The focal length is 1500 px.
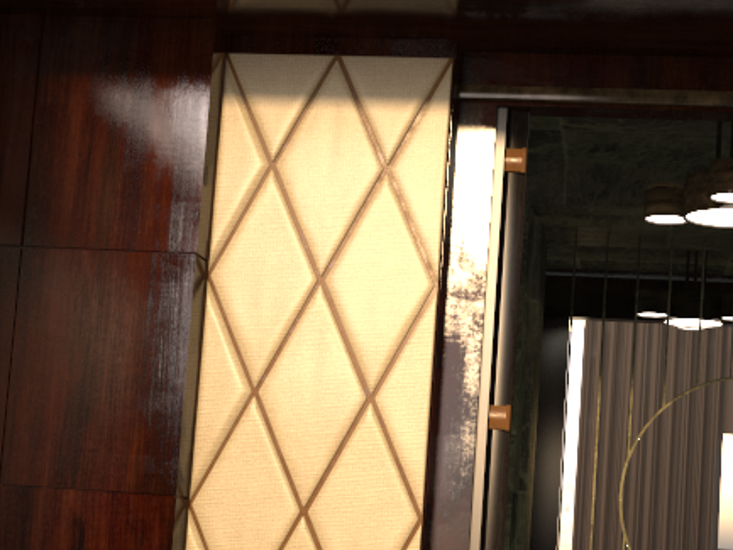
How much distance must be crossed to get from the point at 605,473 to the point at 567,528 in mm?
249

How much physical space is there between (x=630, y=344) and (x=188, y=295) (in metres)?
2.31

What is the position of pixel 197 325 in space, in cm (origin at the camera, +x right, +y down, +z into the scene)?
(-43, 13, 382)

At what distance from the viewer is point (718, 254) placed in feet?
18.3

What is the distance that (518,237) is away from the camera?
394 cm

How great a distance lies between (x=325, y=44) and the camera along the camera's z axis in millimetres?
3977

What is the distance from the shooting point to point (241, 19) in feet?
12.8

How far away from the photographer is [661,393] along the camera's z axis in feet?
18.1

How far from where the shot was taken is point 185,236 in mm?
3808

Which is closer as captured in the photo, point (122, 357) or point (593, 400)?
point (122, 357)

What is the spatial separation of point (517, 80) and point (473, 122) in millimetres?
159

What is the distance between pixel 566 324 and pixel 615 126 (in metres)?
0.98

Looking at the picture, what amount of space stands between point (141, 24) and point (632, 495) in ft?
8.61

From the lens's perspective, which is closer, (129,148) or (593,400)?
(129,148)

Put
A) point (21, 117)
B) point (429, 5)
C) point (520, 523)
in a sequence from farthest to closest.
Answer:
point (520, 523), point (21, 117), point (429, 5)

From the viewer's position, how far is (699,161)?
526 cm

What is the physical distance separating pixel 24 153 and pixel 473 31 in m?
1.19

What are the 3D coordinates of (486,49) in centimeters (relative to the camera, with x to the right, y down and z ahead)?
(32, -59, 398)

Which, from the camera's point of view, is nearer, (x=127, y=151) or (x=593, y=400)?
(x=127, y=151)

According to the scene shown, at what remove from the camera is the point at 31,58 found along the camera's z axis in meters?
3.96

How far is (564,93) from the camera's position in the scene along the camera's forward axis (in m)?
3.92

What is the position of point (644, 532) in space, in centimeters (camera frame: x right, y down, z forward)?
(102, 94, 543)

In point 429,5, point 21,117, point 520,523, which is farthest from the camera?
point 520,523
